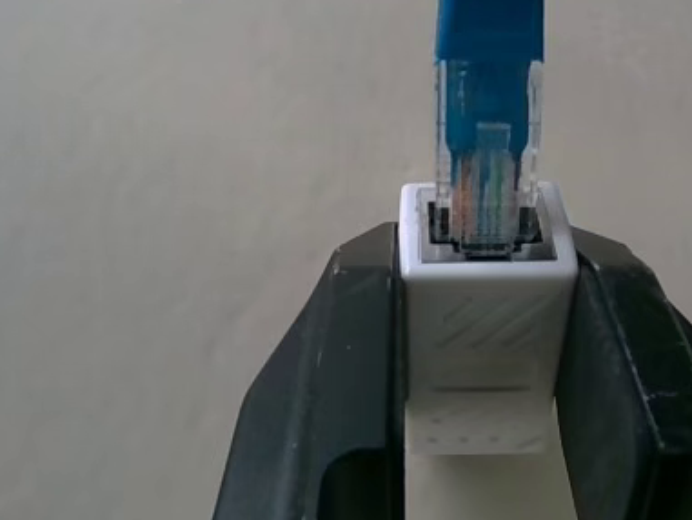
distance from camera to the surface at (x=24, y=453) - 10.1 cm
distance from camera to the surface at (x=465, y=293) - 8.0 cm
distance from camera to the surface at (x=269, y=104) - 12.5 cm
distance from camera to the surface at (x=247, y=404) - 6.8 cm
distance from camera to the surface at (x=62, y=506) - 9.8 cm
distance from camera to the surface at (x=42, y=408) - 10.3 cm
